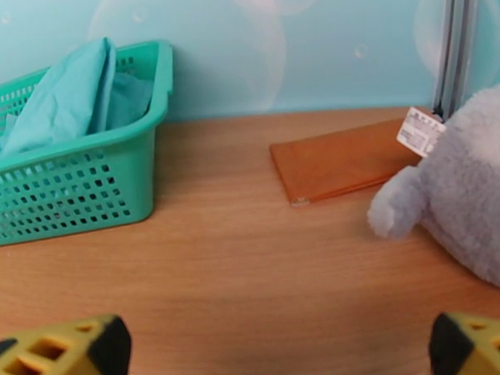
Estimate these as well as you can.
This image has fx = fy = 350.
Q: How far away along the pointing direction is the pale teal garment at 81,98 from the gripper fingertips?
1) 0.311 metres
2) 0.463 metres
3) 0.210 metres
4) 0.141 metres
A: 3) 0.210 metres
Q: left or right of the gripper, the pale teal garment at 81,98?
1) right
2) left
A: 2) left
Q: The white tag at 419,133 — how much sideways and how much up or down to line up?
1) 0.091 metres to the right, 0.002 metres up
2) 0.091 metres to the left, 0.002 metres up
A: 1) 0.091 metres to the right, 0.002 metres up
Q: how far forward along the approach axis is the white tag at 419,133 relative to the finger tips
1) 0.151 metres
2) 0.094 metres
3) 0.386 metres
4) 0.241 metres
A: 1) 0.151 metres
